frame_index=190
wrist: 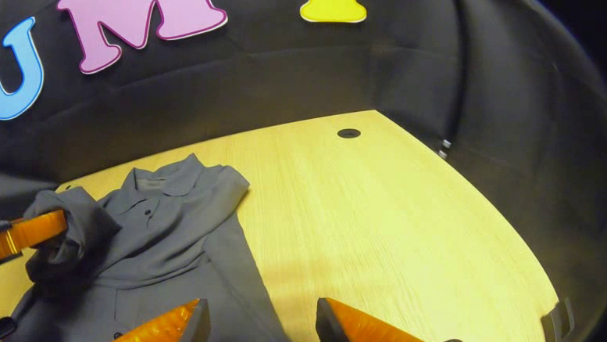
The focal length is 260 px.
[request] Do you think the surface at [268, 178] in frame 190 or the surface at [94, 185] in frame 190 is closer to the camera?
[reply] The surface at [268, 178] in frame 190.
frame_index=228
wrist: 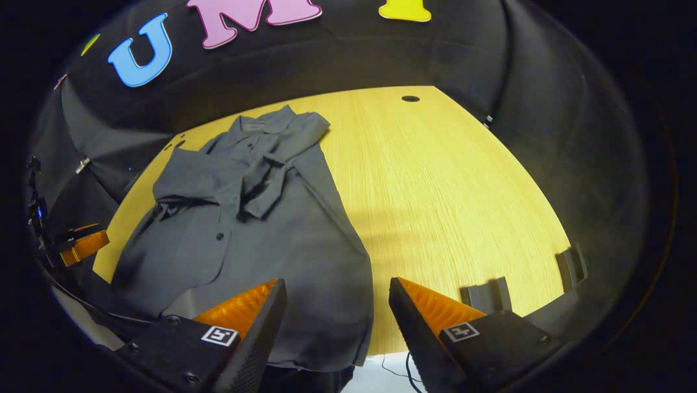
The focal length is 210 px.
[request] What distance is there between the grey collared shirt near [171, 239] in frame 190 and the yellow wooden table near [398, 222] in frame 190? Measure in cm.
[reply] Approximately 32.4 cm.
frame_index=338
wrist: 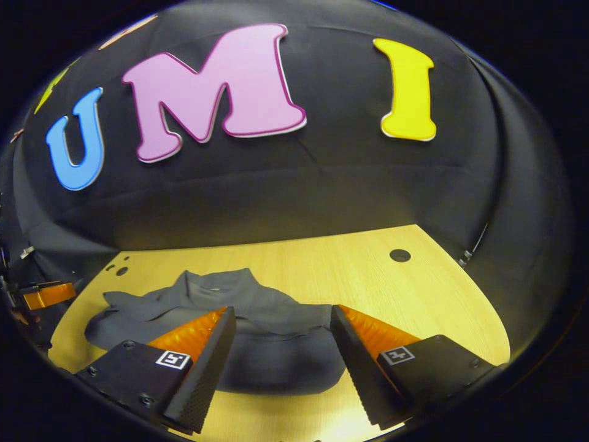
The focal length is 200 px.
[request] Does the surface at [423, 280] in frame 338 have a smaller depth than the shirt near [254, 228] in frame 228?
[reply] No.
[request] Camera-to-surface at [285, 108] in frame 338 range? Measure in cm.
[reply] Approximately 30.2 cm.
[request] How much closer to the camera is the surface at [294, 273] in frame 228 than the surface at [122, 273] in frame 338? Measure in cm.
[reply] 21.2 cm.
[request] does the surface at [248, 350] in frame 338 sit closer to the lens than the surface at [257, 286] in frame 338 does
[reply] Yes.
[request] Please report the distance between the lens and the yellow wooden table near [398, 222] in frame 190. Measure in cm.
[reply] Approximately 32.9 cm.
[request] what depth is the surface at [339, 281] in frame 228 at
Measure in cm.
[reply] Approximately 22.2 cm.
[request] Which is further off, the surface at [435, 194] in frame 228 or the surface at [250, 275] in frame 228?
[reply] The surface at [435, 194] in frame 228.
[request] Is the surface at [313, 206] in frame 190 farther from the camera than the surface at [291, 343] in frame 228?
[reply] Yes.
